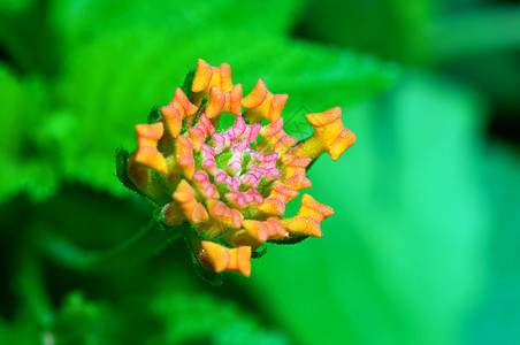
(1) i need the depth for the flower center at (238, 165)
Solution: 0.108 metres.
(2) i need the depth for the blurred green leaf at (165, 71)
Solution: 0.151 metres.
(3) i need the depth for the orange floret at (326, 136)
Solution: 0.112 metres.
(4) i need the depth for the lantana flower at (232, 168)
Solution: 0.107 metres.
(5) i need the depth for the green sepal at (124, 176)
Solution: 0.105 metres.
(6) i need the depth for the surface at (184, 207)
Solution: 0.100 metres.
